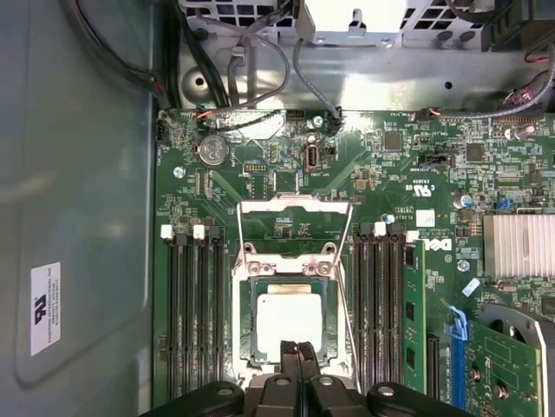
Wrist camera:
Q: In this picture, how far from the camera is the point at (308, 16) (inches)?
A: 6.2
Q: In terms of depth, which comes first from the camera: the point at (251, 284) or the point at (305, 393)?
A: point at (305, 393)
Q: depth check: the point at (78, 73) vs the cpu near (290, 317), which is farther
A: cpu near (290, 317)
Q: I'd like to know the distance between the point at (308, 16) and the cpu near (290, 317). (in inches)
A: 6.8
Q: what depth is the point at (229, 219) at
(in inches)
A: 9.2
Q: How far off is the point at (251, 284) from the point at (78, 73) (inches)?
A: 5.9
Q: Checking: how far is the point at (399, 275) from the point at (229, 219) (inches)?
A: 4.7
